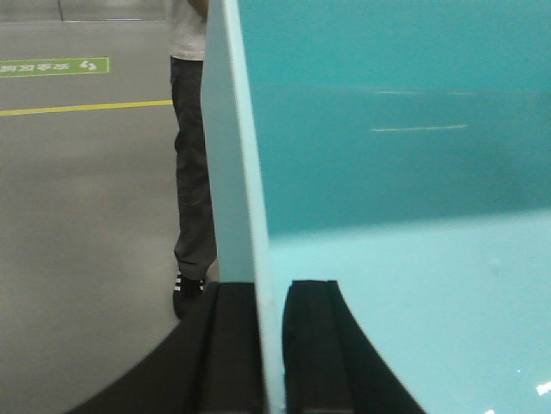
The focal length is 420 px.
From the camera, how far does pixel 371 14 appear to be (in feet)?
0.77

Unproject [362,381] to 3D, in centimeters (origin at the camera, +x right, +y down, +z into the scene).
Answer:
(1.7, 3.5, 7.6)

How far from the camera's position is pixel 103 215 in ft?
5.90

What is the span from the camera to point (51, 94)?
2588 mm

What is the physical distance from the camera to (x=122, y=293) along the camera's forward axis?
1.49 meters

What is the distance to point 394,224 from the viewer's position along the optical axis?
0.789 feet

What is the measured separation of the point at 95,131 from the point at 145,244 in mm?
924

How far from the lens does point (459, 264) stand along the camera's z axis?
0.24 meters

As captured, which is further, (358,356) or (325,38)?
(325,38)

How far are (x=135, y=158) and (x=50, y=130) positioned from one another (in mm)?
539

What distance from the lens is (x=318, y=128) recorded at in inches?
9.78

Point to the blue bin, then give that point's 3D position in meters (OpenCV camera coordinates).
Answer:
(386, 173), at (0.070, -0.008, 0.247)

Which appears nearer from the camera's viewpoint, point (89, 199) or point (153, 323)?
point (153, 323)

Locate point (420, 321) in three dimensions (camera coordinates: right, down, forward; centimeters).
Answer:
(8.3, 7.1, 22.9)

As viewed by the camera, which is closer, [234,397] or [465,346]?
[234,397]

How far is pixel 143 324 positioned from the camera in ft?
4.61

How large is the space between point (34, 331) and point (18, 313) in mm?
99

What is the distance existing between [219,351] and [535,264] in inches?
8.73
